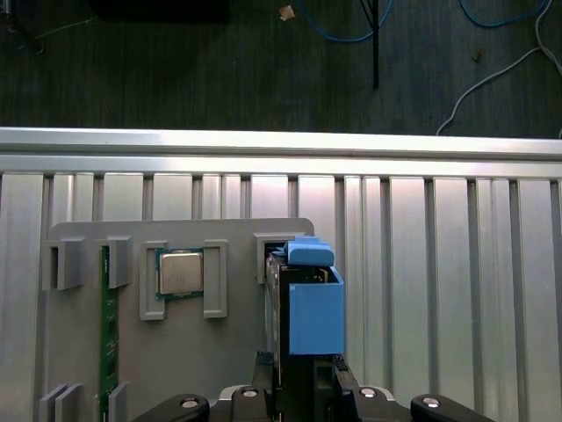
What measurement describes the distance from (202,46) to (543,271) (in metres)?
1.13

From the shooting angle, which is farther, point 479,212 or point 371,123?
point 371,123

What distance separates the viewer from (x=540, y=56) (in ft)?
4.02

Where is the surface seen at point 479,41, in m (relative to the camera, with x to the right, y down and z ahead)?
(0.701, -0.611, 1.211)

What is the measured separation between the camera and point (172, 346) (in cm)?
26.3

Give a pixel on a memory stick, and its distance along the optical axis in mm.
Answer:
(108, 326), 245 mm

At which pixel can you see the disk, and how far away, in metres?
(309, 308), 0.123 metres

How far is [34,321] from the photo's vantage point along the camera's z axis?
262 millimetres

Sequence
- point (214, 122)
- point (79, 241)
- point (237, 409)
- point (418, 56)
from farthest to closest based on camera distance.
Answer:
point (418, 56) → point (214, 122) → point (79, 241) → point (237, 409)

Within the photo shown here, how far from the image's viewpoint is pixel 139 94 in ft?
3.61

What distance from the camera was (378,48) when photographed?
1.12 m

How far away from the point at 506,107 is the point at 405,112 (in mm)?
371

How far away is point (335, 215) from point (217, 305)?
0.12 meters

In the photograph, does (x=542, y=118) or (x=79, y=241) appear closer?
(x=79, y=241)

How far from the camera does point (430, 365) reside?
28.9 centimetres

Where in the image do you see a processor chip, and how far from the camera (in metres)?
(180, 272), 0.259 metres

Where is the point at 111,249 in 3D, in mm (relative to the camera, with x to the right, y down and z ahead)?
(-120, 24, 244)

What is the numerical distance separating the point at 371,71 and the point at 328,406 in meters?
1.21

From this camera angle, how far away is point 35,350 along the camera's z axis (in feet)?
0.86

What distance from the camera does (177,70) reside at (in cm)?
111.4
